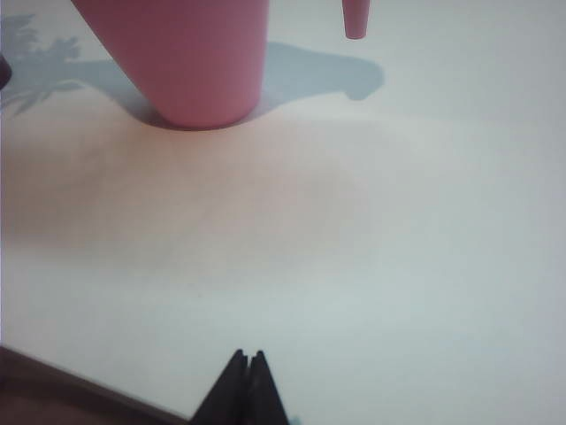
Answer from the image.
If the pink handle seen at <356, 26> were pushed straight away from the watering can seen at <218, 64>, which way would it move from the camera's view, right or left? right
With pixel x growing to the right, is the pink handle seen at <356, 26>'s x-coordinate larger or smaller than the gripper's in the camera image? larger
